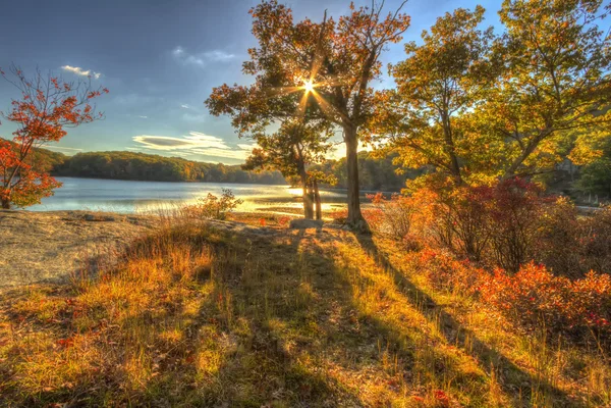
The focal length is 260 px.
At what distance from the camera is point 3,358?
2.51m

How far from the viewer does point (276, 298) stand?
4.62 meters

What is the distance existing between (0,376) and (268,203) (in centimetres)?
4518

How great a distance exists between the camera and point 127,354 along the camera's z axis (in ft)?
8.82

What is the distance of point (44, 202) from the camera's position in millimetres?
35062

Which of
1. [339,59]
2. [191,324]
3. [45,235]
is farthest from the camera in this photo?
[339,59]

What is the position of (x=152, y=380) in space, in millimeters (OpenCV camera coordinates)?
(-1491, 1719, 2488)

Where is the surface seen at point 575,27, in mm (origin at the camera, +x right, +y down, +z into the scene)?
(11217, -7330, 10609)

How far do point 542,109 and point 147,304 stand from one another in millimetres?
15561

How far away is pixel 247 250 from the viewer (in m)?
7.18

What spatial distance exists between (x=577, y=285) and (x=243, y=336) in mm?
5063

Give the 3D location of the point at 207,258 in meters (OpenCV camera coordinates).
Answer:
(-2.23, 1.24, 5.80)

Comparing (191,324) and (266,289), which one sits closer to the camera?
(191,324)

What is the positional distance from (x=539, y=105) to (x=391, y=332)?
511 inches

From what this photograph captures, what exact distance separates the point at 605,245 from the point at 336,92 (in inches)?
382

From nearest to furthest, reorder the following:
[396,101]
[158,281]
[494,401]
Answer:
[494,401], [158,281], [396,101]

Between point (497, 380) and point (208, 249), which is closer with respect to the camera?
point (497, 380)

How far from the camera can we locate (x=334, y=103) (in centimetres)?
1129

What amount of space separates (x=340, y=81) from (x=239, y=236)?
25.5 feet

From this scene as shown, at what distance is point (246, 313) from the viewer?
13.1 ft

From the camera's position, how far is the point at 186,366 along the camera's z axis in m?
2.73

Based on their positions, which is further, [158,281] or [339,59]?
[339,59]

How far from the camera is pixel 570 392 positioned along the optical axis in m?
2.72
